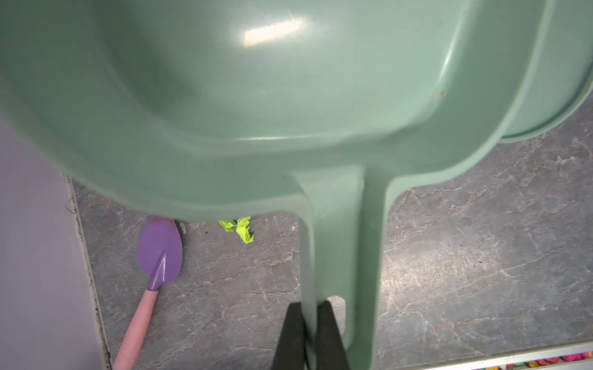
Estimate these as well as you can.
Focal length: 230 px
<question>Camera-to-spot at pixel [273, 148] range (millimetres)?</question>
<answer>About 83 mm.</answer>
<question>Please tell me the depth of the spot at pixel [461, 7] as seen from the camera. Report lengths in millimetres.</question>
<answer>About 78 mm.</answer>
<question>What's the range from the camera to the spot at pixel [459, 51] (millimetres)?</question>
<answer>About 83 mm.</answer>
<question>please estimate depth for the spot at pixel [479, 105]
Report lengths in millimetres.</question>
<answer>About 80 mm.</answer>
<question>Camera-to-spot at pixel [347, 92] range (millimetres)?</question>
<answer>About 83 mm.</answer>
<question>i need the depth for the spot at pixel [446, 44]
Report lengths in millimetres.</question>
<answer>About 83 mm.</answer>
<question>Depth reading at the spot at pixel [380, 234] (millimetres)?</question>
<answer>About 73 mm.</answer>
